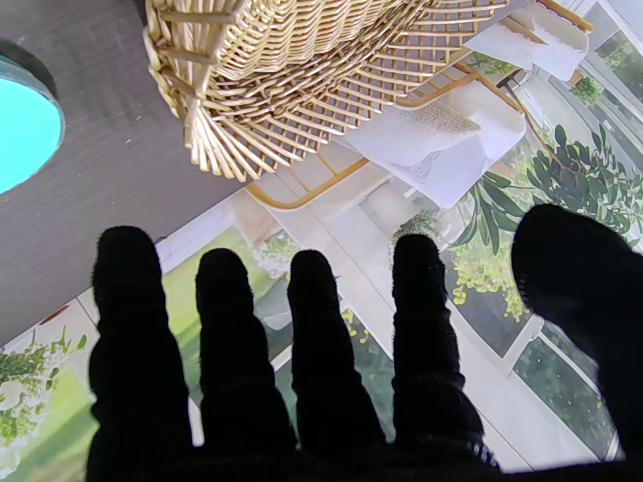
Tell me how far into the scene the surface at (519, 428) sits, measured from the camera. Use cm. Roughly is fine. 49cm
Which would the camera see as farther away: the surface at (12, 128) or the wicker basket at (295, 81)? the wicker basket at (295, 81)
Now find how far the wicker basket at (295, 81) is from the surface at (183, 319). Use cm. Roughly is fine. 32cm
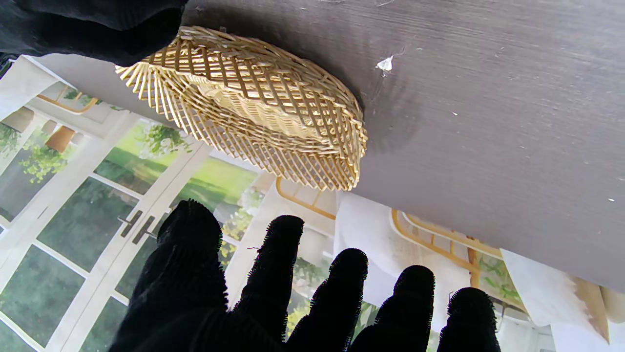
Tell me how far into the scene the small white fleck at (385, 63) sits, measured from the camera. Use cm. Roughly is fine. 22cm
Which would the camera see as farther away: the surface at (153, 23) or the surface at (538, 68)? the surface at (538, 68)
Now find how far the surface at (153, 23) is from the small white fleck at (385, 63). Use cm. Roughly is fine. 17cm
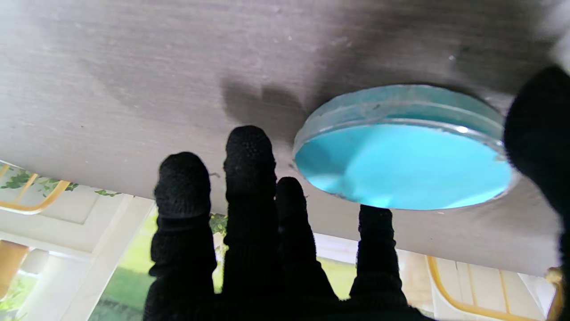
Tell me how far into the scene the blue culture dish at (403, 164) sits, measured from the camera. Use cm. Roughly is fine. 9cm
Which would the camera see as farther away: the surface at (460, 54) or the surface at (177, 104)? the surface at (177, 104)
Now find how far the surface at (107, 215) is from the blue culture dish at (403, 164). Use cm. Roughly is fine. 54cm
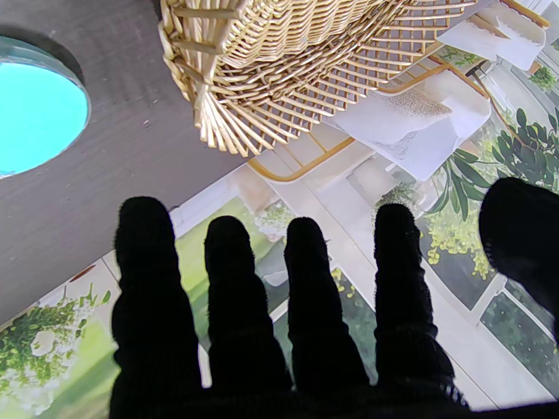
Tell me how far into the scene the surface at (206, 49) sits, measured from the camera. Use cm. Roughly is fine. 14cm
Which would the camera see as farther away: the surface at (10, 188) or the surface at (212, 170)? the surface at (212, 170)
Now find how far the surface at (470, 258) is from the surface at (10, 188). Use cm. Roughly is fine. 60cm
